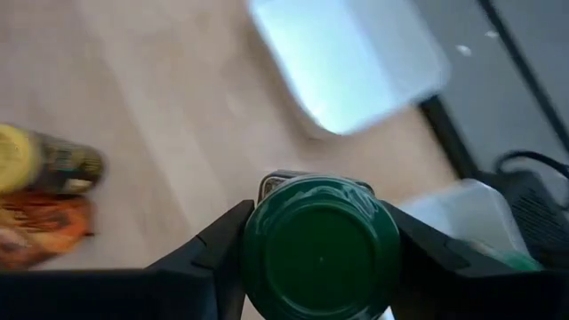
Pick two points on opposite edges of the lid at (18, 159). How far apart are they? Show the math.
True span ≈ 4.2 cm
Edge pixels: (18, 129), (18, 188)
Span in the image = 188 − 129 = 59 px
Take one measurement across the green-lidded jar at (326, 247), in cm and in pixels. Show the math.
True span ≈ 4.1 cm
Edge pixels: (242, 247), (399, 247)
Span in the image = 399 − 242 = 157 px
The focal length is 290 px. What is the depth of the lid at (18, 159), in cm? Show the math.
Depth = focal length × true span ÷ span in the image = 290 × 4.2 ÷ 59 = 20.6 cm
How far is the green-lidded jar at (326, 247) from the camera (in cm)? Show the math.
Depth = focal length × true span ÷ span in the image = 290 × 4.1 ÷ 157 = 7.6 cm
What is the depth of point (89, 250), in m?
0.29
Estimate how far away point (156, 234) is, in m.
0.30
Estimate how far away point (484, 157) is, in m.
1.25
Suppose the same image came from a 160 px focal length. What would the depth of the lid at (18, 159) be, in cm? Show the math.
Depth = focal length × true span ÷ span in the image = 160 × 4.2 ÷ 59 = 11.4 cm
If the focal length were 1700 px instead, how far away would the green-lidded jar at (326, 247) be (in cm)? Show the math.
Depth = focal length × true span ÷ span in the image = 1700 × 4.1 ÷ 157 = 44.4 cm
